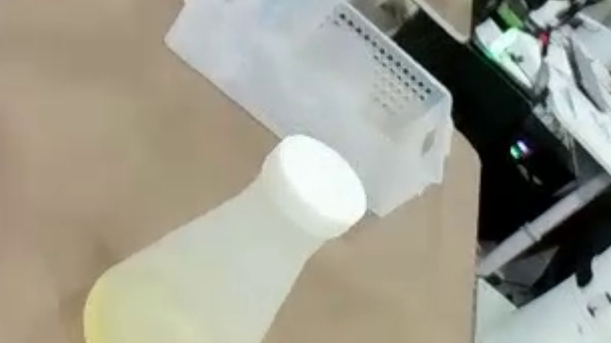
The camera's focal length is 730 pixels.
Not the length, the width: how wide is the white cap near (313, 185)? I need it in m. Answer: The white cap near (313, 185): about 0.049 meters.
